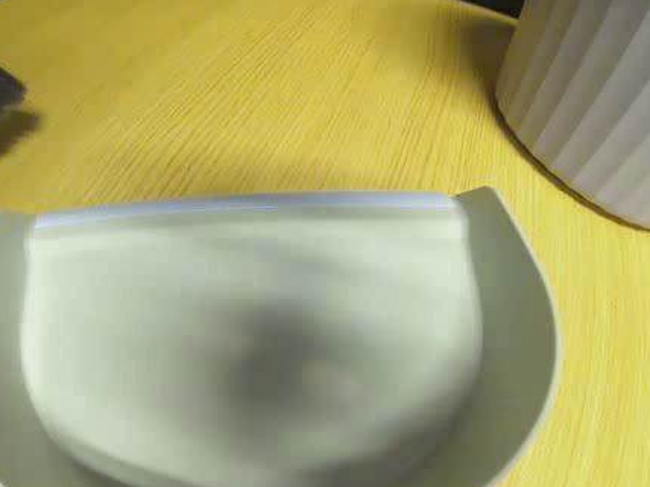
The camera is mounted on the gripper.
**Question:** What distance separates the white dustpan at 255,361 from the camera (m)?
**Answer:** Around 0.166 m

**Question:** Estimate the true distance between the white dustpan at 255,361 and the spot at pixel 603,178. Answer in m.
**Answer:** Around 0.230 m

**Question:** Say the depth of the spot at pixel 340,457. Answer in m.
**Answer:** Around 0.149 m

